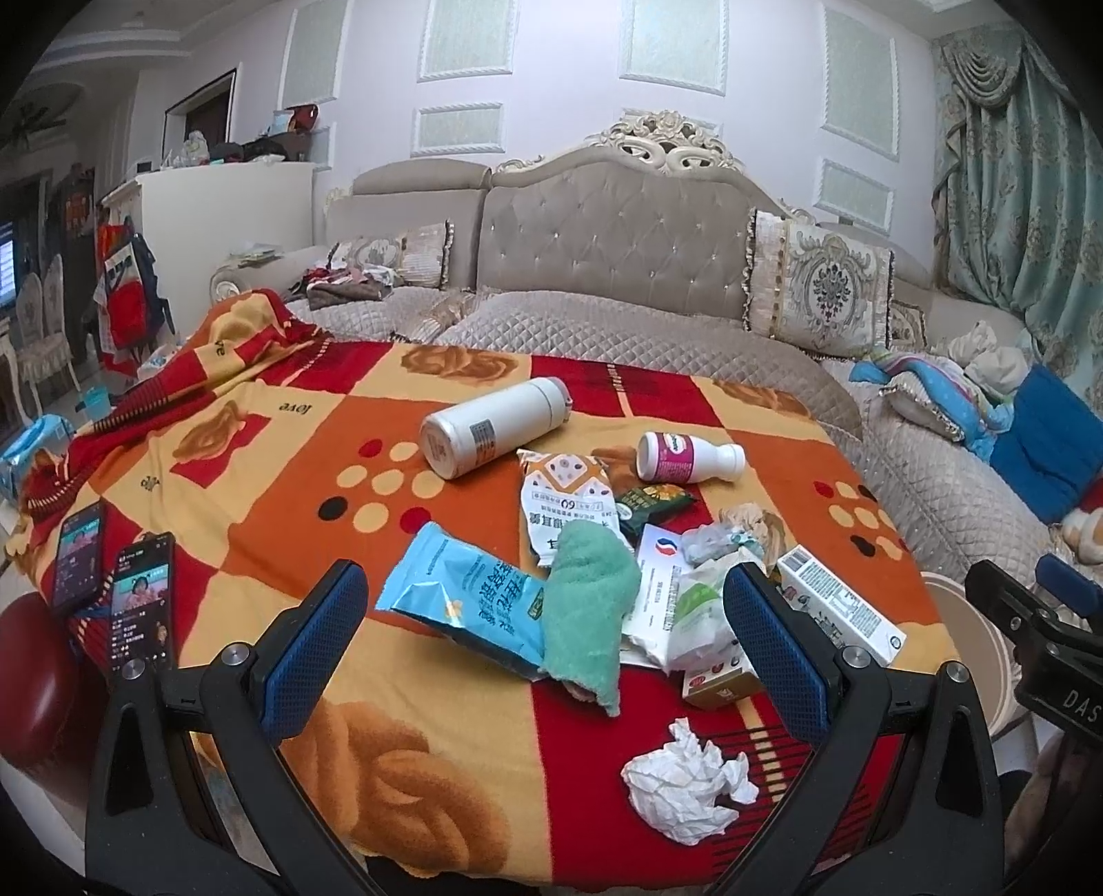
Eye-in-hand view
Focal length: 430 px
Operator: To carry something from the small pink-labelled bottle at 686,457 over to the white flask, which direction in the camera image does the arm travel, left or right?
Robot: left
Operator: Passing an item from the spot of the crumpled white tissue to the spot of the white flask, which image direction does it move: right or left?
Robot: left
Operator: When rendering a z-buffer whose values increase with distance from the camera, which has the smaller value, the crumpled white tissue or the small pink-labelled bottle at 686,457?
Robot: the crumpled white tissue
